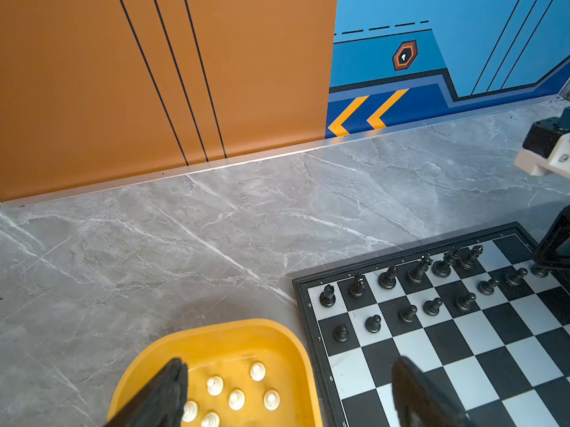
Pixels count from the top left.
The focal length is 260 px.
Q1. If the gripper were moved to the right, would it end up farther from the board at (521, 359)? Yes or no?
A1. no

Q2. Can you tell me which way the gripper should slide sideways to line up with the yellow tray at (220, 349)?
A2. left

